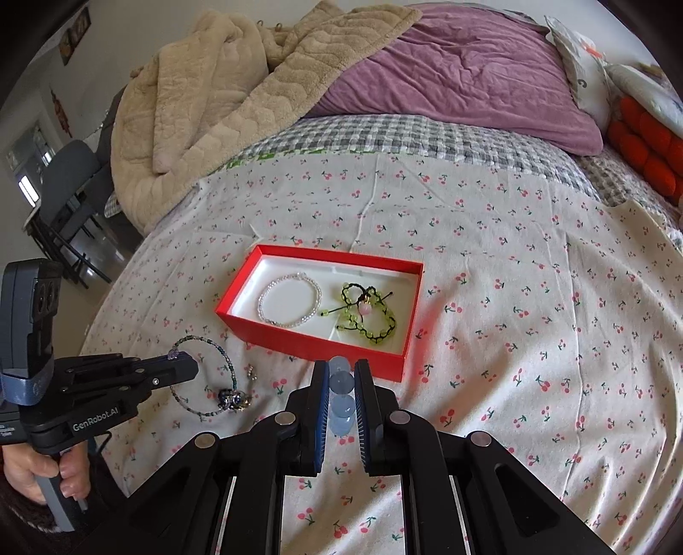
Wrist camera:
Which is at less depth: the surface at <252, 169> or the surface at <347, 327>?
surface at <347, 327>
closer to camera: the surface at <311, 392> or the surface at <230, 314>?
surface at <311, 392>
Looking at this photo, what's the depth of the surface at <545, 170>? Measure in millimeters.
314
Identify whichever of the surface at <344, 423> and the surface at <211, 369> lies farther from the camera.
surface at <211, 369>
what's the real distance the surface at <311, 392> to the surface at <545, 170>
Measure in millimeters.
498
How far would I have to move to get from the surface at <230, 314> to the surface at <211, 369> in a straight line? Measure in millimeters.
69
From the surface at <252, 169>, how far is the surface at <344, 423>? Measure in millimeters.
482
